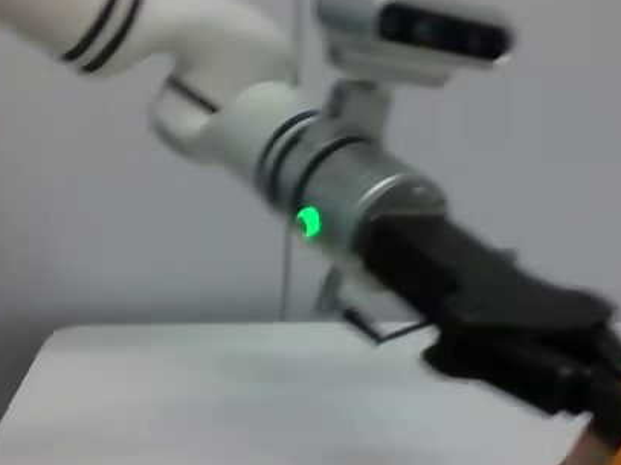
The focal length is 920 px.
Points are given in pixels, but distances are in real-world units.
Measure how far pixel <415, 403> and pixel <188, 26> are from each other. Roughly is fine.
350mm or so.
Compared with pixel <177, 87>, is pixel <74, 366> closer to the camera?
no
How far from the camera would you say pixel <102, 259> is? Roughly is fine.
About 836mm from the camera.
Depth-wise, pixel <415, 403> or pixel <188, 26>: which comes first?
Pixel <188, 26>, I think.
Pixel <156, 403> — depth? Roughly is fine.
That's 722mm.
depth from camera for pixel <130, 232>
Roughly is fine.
Close to 831mm.
